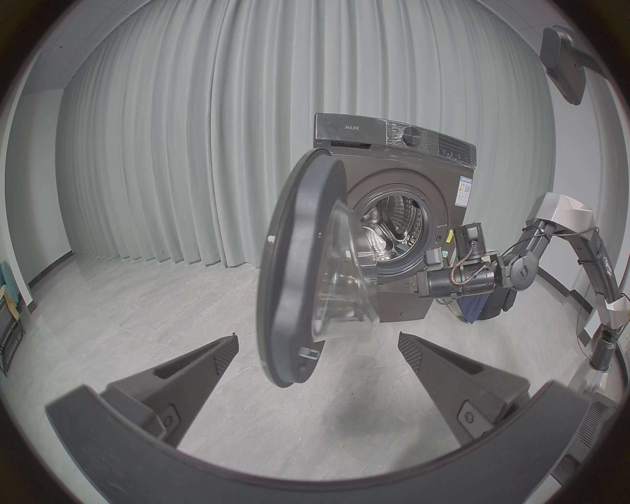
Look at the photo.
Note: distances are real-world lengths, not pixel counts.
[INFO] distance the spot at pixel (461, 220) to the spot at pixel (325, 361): 30.3 inches
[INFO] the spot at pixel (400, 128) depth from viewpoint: 16.3 inches
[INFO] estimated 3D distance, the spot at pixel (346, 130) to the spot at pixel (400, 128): 6.6 inches
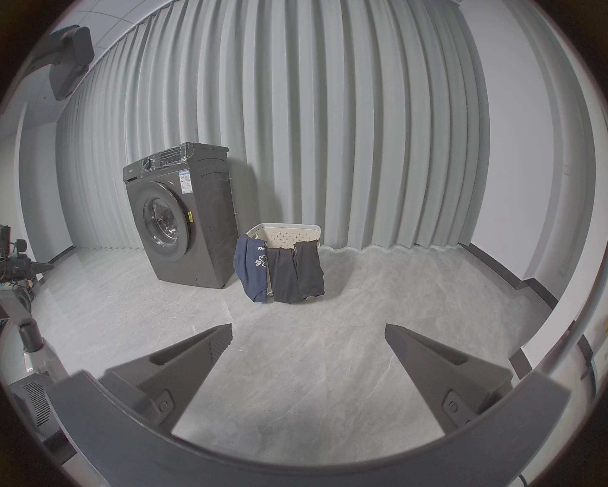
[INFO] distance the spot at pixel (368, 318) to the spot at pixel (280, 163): 44.7 inches
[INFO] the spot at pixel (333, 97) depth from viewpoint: 35.5 inches
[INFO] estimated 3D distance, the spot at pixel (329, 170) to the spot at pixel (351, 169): 6.5 inches
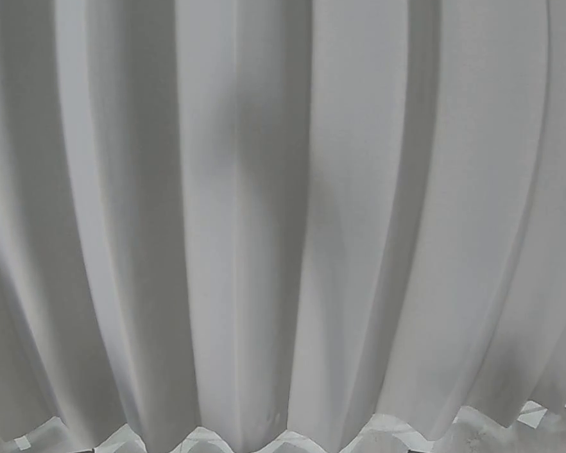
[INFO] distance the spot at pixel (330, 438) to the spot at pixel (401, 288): 14.0 inches
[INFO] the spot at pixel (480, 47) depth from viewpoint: 19.2 inches
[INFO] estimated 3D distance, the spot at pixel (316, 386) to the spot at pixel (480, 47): 26.7 inches
